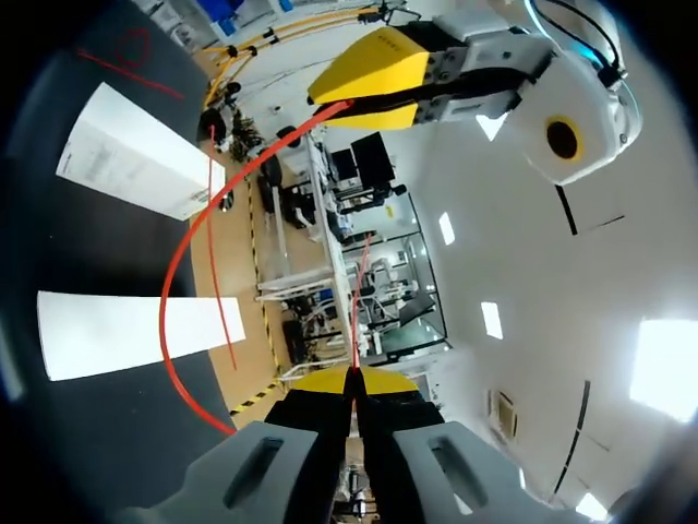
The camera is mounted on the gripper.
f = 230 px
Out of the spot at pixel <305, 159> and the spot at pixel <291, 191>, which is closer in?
spot at pixel <291, 191>
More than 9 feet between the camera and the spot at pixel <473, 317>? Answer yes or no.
yes
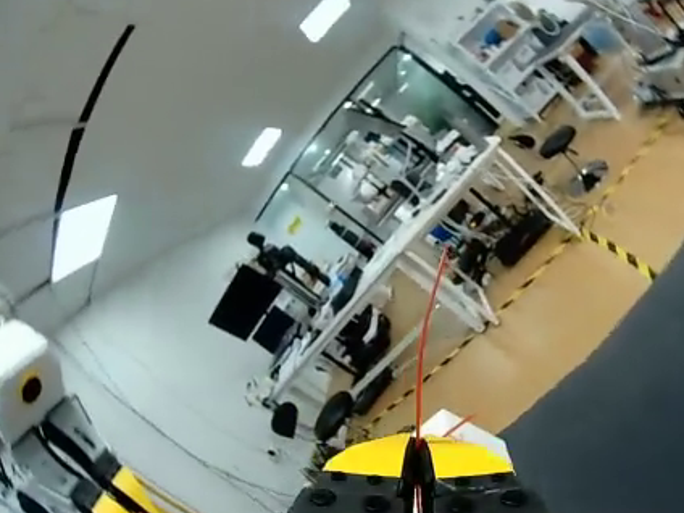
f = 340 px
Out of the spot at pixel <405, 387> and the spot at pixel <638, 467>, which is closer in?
spot at pixel <638, 467>
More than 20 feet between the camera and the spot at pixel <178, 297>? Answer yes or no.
no
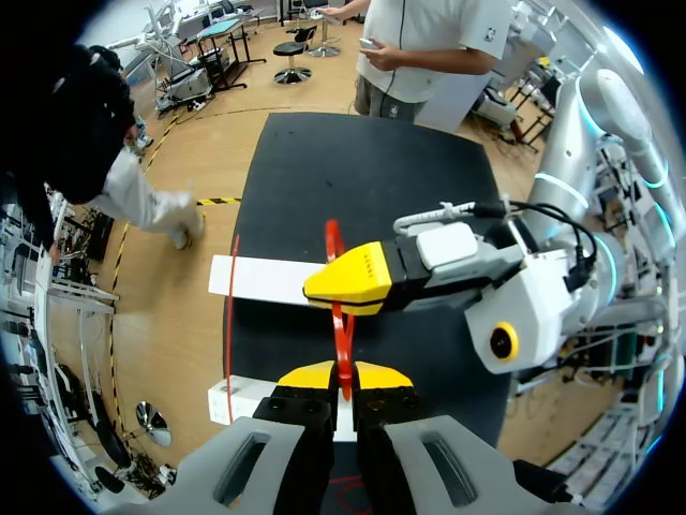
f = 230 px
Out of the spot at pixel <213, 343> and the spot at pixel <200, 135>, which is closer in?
spot at pixel <213, 343>
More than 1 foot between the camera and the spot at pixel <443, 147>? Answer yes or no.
yes
